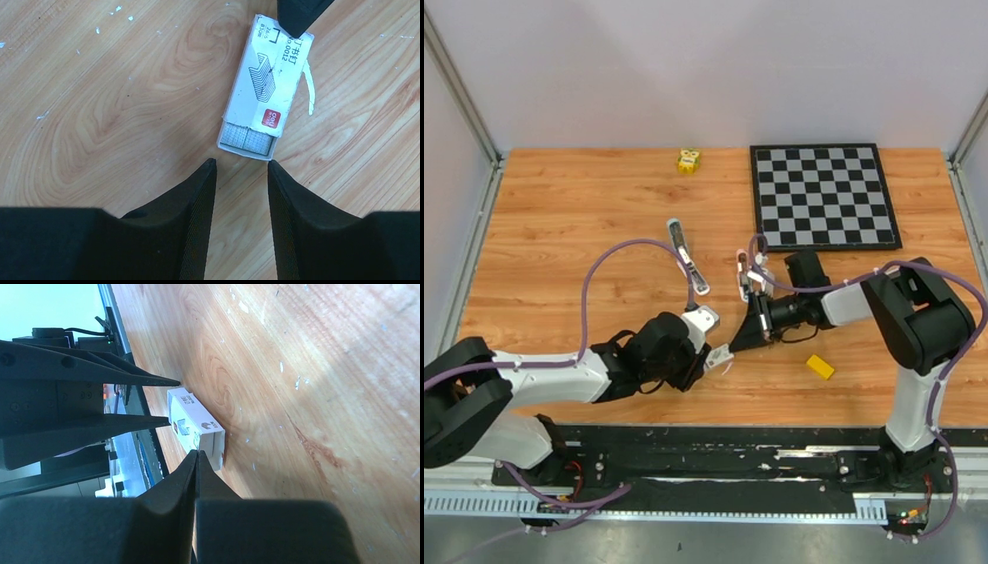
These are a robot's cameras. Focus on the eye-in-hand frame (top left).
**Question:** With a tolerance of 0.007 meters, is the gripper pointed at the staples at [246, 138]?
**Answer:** No.

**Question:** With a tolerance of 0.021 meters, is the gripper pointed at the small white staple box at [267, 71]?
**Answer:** No.

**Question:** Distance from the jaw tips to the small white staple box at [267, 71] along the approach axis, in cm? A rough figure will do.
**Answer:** 3

